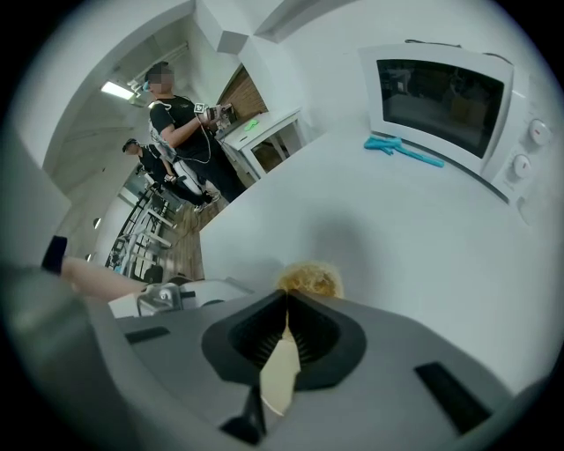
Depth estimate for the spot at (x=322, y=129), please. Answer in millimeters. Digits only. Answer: 1057
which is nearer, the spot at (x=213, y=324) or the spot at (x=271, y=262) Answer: spot at (x=213, y=324)
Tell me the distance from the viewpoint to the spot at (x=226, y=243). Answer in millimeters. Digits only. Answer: 331
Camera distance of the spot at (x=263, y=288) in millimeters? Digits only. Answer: 223
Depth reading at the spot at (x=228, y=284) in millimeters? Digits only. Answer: 124
